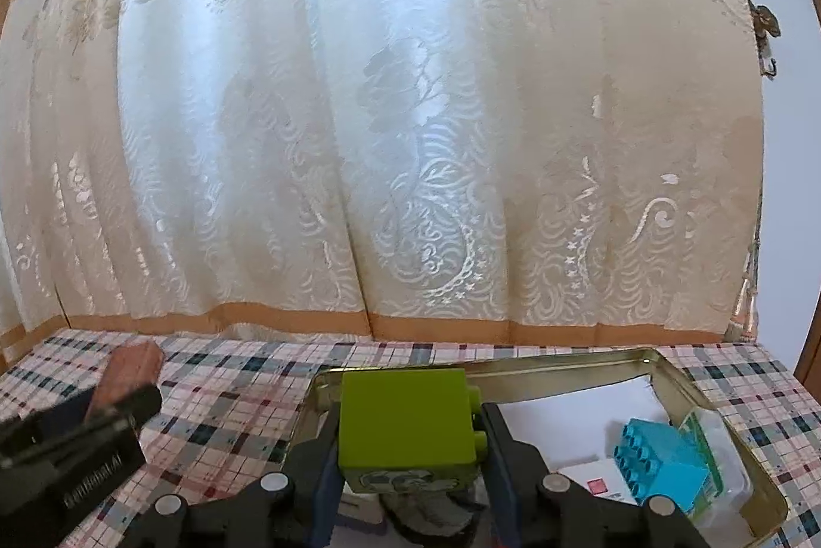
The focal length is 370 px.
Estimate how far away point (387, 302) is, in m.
0.380
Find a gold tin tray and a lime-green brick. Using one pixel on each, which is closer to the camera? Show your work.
Gold tin tray: at (519, 379), depth: about 27.9 cm
Lime-green brick: at (402, 419), depth: about 10.1 cm
Depths: 10.1 < 27.9
Closer to the camera: lime-green brick
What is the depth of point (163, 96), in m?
0.287
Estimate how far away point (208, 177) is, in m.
0.360
